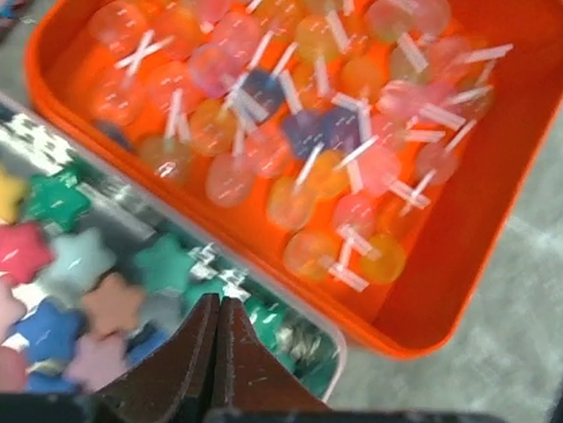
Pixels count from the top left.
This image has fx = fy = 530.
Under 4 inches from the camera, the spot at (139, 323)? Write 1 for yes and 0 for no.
0
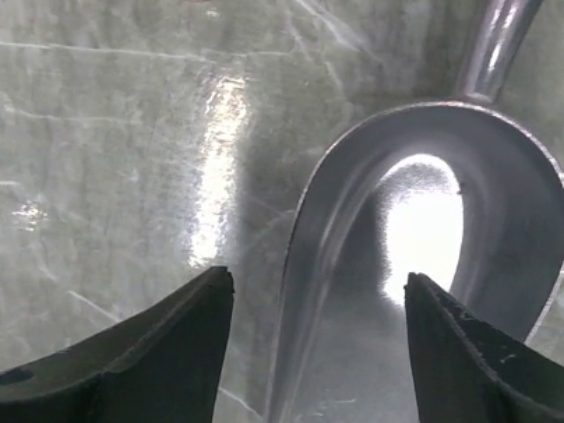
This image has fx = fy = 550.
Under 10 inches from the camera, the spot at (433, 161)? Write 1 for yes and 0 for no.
1
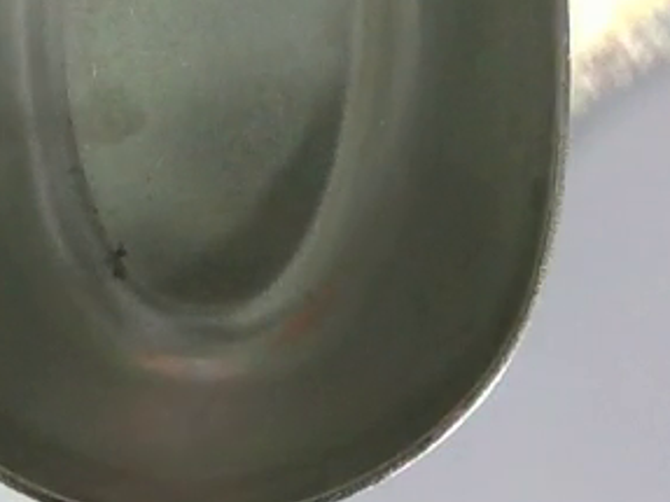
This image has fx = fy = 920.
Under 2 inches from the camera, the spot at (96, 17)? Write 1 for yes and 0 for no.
0
